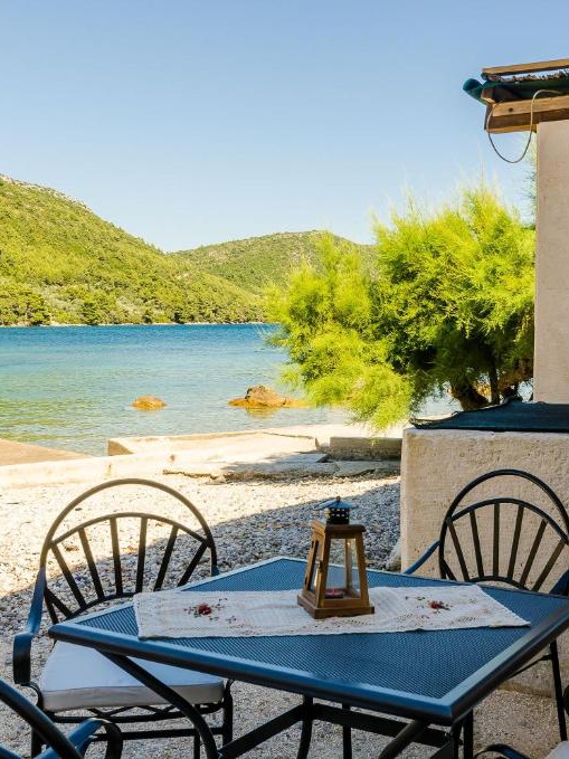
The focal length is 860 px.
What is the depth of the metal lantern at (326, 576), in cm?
168.3
